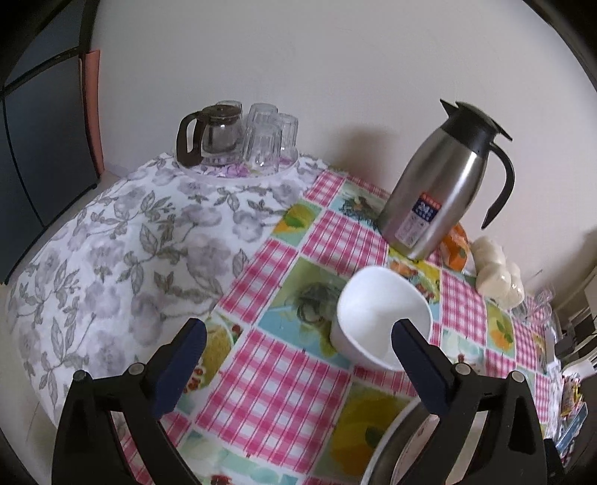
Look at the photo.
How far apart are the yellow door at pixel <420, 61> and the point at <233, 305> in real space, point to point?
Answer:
I don't see any yellow door in this image.
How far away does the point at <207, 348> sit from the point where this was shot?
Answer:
The camera is 0.213 m from the point at <207, 348>.
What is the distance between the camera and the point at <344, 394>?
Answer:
Roughly 0.211 m.
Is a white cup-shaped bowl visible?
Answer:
Yes
